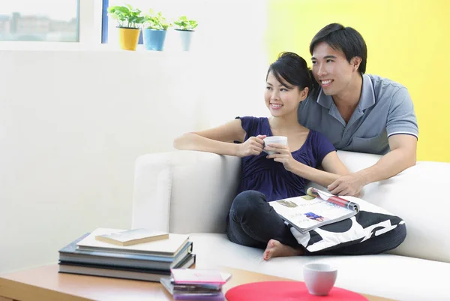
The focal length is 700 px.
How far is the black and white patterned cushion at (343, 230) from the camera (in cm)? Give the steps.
Edge pixels: (290, 229), (405, 223)
Physical size: about 37.4 cm
Size in the image = sqrt((405 - 290)^2 + (229 - 223)^2) = 115 px
Depth = focal length * physical size / size in the image = 700 * 37.4 / 115 = 227.7 cm
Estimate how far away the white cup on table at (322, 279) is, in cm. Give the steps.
Edge pixels: (302, 274), (337, 274)
Physical size: about 8.0 cm
Size in the image = 337 - 302 = 35 px
Depth = focal length * physical size / size in the image = 700 * 8.0 / 35 = 160.0 cm
